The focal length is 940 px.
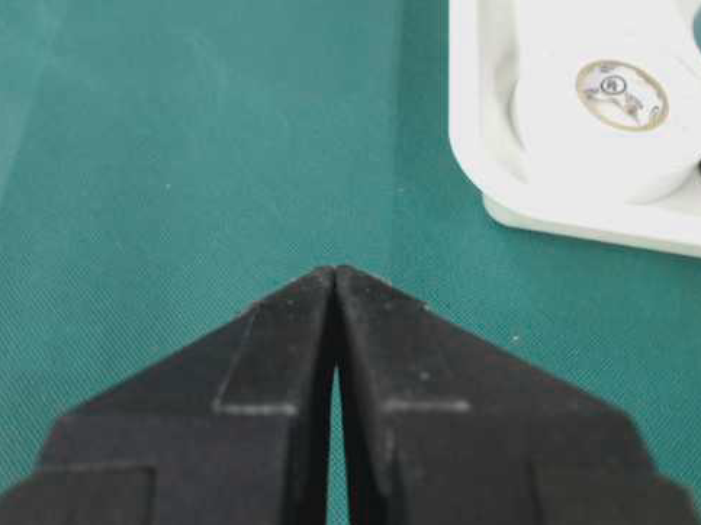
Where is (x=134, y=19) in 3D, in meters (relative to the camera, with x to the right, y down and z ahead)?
(-0.087, -0.098, 0.378)

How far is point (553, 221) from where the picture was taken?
0.298 meters

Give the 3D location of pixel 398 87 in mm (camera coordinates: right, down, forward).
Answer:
(18, -68, 366)

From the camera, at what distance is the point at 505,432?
3.57 inches

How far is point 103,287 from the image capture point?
0.989 feet

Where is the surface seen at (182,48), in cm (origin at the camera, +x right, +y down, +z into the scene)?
(-6.6, -8.5, 37.1)

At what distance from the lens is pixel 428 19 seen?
389mm

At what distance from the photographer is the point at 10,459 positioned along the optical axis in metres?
0.266

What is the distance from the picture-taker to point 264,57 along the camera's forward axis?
371 millimetres

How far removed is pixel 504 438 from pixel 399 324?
0.036 metres

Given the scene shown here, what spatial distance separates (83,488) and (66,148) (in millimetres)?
273

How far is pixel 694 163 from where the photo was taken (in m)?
0.333

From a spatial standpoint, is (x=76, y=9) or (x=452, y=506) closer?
(x=452, y=506)

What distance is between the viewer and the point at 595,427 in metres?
0.091

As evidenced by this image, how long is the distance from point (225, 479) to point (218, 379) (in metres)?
0.022

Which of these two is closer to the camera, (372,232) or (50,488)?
(50,488)

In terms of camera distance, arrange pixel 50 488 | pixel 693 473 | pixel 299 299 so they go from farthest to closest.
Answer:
1. pixel 693 473
2. pixel 299 299
3. pixel 50 488

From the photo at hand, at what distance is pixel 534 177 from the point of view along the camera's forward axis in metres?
0.341

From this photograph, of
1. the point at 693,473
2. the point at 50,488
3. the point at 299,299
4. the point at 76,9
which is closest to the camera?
the point at 50,488

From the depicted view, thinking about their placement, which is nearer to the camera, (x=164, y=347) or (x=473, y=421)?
(x=473, y=421)

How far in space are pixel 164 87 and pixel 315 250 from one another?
0.095 metres

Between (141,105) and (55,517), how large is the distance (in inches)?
11.37

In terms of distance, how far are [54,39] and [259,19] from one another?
0.081 m
